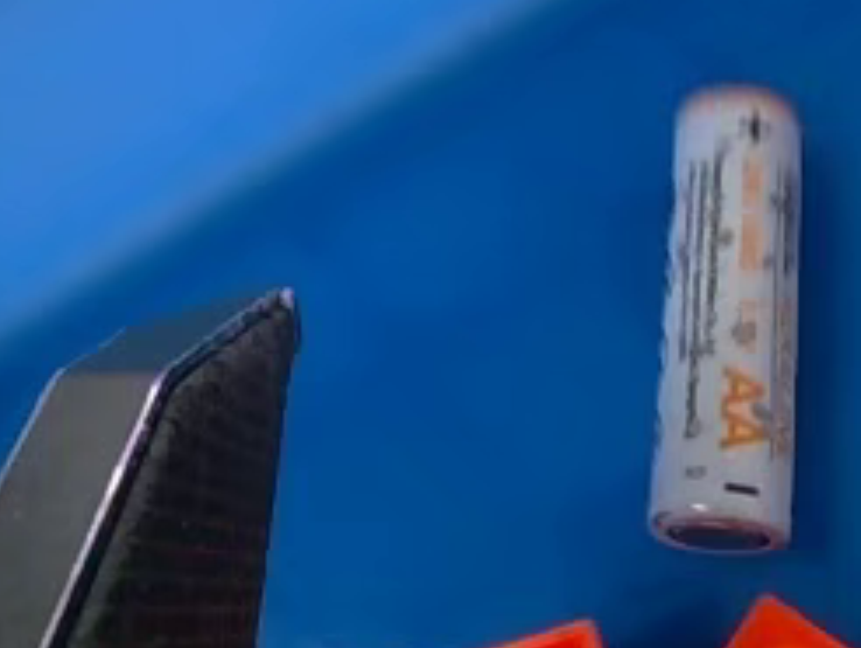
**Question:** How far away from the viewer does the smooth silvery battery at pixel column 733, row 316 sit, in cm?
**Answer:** 14.5 centimeters

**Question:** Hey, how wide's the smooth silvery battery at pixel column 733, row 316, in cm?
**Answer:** 1.4 centimeters

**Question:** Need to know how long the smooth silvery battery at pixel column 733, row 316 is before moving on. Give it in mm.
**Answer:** 52 millimeters

